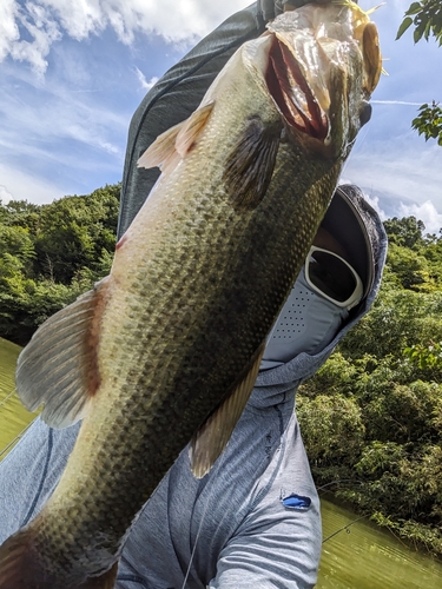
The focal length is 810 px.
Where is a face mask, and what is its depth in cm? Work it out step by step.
Location: (302, 325)
Endpoints: (264, 369), (325, 299)
Size in pixels = √((325 − 264)² + (369 − 299)²) = 93 px
Physical size ≈ 12.0 cm
Depth = focal length × physical size ÷ size in pixels = 810 × 12.0 ÷ 93 = 104.5 cm
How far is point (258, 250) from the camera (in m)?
0.802
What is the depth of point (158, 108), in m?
0.985
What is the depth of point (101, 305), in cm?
78.1
